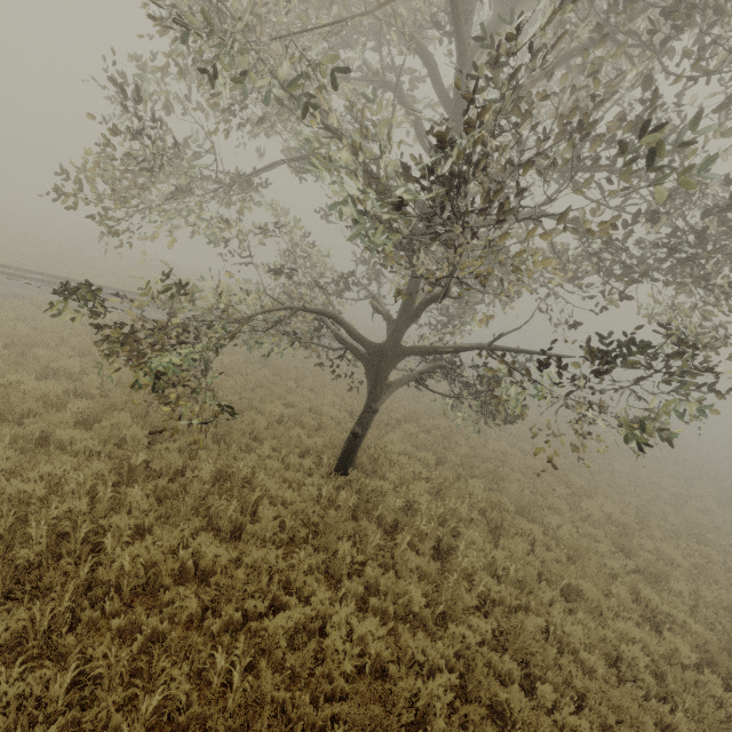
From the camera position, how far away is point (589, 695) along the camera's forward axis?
561 cm

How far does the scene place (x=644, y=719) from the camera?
17.2ft

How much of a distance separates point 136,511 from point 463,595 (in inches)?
235

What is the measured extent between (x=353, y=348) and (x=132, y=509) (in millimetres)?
5732

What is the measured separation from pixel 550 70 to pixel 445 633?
8.45 meters

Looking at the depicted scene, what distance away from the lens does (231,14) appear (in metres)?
4.95

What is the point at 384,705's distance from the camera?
4.89 meters

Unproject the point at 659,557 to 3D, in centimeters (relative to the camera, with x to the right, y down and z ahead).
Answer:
(854, 557, 1065)

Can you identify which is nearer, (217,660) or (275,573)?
(217,660)

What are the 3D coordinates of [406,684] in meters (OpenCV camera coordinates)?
(0.53, 4.13, 4.75)

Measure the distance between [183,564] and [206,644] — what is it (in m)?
1.22

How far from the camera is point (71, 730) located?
3689 millimetres

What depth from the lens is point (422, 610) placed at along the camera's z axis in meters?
6.23

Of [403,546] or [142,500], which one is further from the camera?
[403,546]

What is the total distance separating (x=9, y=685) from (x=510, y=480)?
496 inches

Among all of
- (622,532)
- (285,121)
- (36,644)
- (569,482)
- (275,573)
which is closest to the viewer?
(36,644)

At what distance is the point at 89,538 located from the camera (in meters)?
5.63

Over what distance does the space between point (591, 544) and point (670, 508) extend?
23.3 ft

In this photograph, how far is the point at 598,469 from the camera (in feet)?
57.4

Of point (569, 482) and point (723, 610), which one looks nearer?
point (723, 610)

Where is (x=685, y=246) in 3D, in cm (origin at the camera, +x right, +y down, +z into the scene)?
(512, -192, 587)

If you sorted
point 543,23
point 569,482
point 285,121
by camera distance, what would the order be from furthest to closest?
point 569,482 → point 285,121 → point 543,23
